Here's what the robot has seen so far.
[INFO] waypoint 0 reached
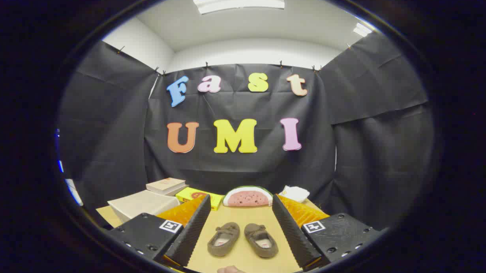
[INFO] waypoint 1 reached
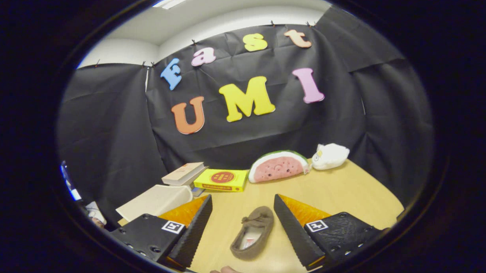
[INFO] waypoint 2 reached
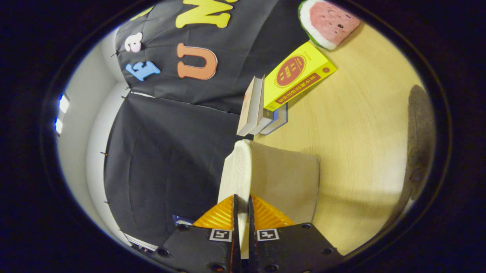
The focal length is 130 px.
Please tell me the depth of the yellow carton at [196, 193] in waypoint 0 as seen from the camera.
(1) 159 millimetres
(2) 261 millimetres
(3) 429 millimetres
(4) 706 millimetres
(4) 706 millimetres
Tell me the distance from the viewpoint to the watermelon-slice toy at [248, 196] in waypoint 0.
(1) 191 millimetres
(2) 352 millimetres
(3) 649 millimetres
(3) 649 millimetres
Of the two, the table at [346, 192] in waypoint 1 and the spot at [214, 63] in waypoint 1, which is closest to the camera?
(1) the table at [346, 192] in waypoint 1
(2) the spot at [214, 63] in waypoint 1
(1) the table at [346, 192] in waypoint 1
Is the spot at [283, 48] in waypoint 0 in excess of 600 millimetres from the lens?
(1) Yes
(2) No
(1) Yes
